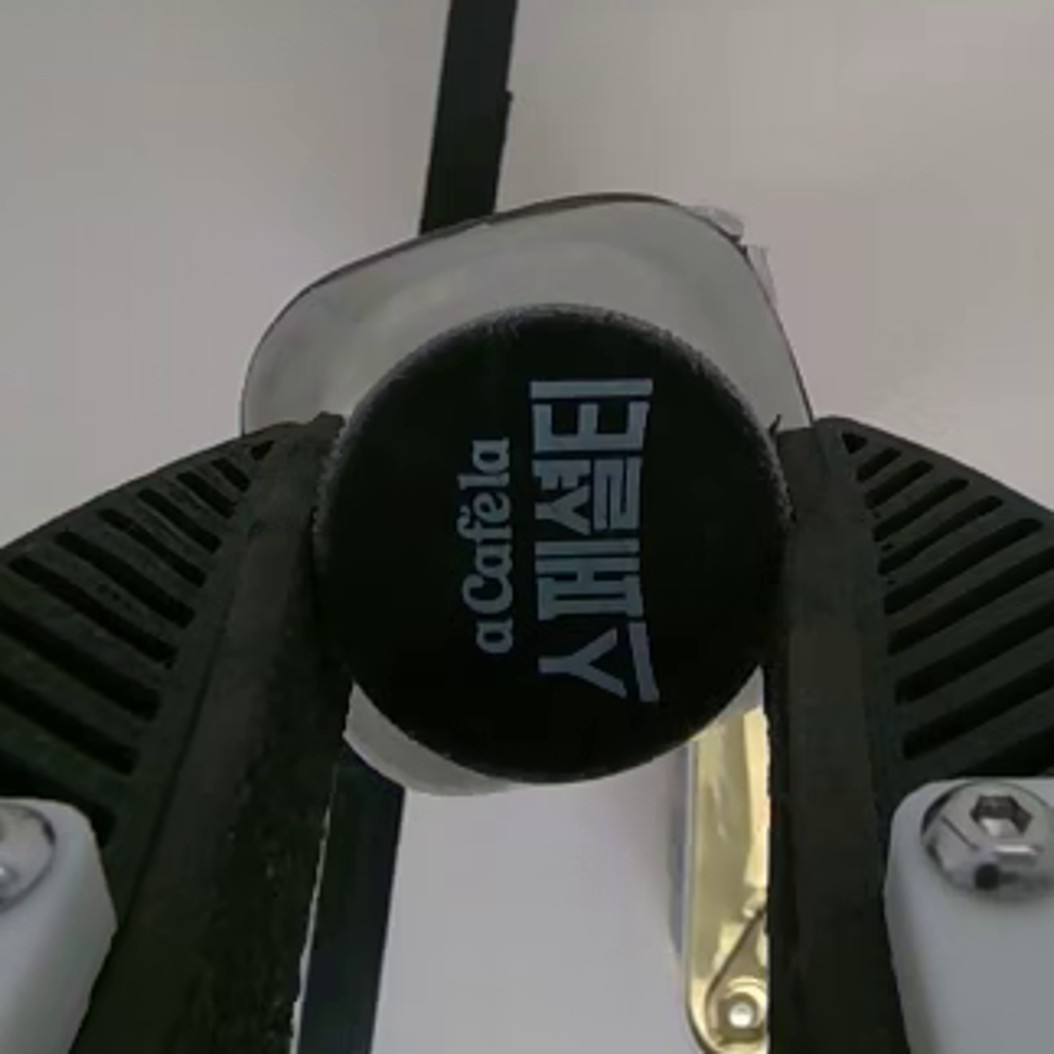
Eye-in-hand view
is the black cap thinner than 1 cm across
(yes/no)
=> No
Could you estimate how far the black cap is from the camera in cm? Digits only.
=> 9.8
